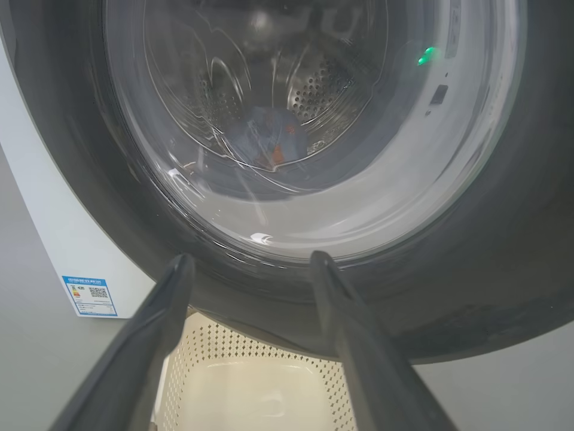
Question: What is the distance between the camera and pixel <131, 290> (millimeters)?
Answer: Pixel <131, 290> has a depth from the camera of 457 millimeters.

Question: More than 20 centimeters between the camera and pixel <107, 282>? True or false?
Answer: true

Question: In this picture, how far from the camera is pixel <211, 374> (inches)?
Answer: Pixel <211, 374> sits 19.4 inches from the camera.

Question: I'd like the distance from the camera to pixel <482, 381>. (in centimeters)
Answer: Pixel <482, 381> lies at roughly 59.1 centimeters from the camera.

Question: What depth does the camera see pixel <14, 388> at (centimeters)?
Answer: Pixel <14, 388> has a depth from the camera of 40.0 centimeters.

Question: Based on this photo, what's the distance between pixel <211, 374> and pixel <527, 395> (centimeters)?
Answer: Between pixel <211, 374> and pixel <527, 395>, the distance is 59.9 centimeters.

